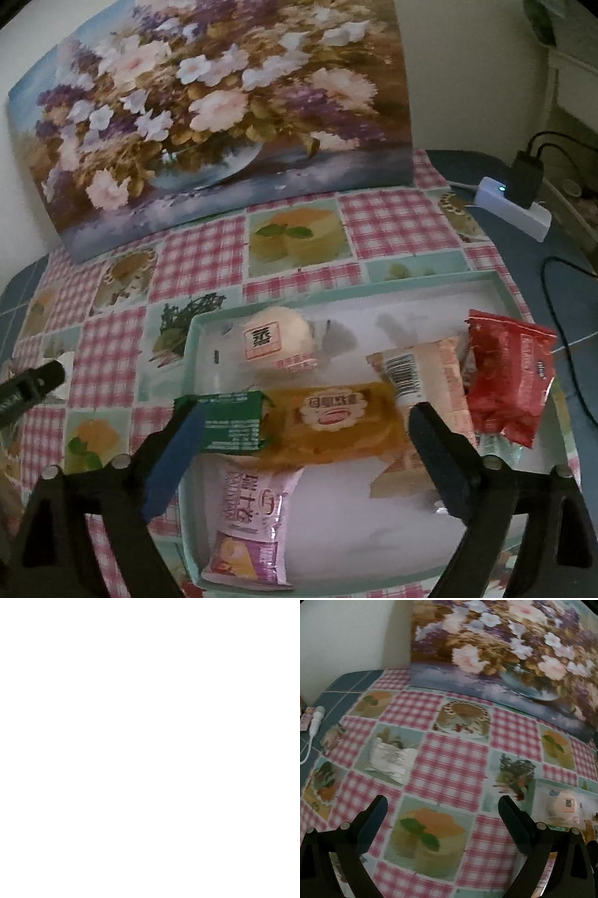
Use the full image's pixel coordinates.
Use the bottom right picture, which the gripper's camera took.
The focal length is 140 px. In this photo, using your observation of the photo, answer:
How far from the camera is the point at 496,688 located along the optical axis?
1.016ft

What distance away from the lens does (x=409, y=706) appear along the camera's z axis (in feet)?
1.034

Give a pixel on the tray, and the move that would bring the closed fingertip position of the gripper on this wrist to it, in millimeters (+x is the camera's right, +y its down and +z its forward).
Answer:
(541, 783), offset (169, 15, 72)

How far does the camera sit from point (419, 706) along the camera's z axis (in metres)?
0.315

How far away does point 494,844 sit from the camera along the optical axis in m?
0.170

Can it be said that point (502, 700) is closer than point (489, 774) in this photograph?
No

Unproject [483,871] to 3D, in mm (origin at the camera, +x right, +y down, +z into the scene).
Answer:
(55, 181, 146)

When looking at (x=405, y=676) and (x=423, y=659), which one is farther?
(x=405, y=676)

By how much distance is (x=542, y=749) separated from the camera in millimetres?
267

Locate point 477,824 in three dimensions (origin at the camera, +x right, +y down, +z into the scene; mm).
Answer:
(44, 113, 189)

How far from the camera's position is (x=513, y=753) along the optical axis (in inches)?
10.16

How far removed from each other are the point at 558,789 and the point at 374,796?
31.6 cm

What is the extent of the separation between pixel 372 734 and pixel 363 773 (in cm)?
9.2

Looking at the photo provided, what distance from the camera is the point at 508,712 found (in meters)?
0.320

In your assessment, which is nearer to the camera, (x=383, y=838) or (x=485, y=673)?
(x=383, y=838)

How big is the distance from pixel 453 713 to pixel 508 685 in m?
0.155

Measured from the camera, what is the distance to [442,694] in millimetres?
344

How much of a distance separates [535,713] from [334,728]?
1.667 feet

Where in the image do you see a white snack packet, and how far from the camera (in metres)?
(392, 758), 0.223 metres
